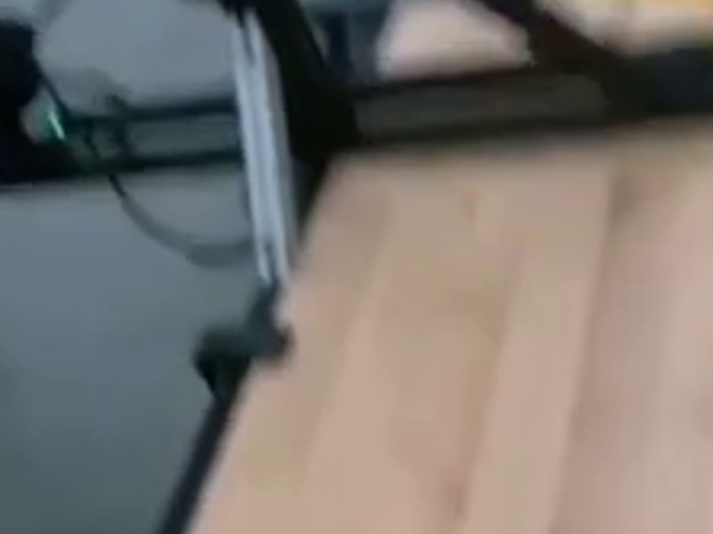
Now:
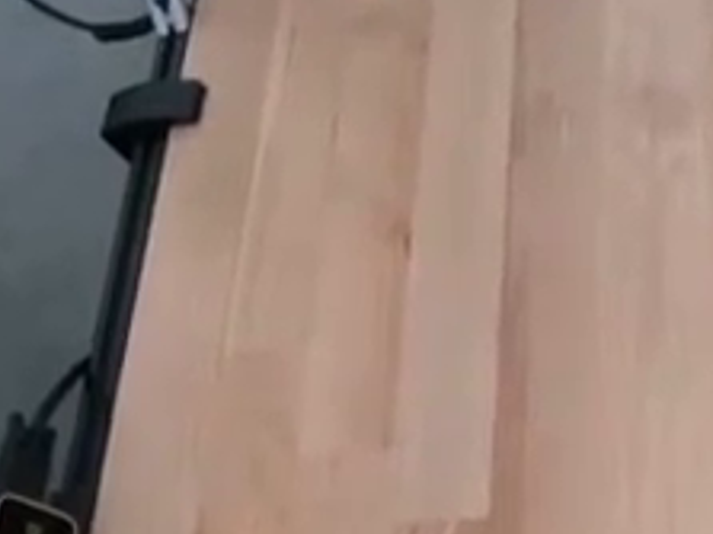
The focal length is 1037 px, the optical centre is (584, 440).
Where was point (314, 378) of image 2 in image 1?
out of view
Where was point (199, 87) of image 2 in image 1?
[289, 333]
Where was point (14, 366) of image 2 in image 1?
[36, 532]
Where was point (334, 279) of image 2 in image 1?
[386, 533]
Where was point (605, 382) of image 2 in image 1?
out of view
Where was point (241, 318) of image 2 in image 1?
out of view
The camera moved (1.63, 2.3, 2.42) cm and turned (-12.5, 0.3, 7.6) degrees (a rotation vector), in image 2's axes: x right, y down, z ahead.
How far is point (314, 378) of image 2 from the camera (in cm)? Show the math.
Match in image 1: out of view, so can't triangulate
Estimated depth: about 46.6 cm
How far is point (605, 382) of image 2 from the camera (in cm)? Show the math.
Match in image 1: out of view, so can't triangulate
Estimated depth: about 42.5 cm
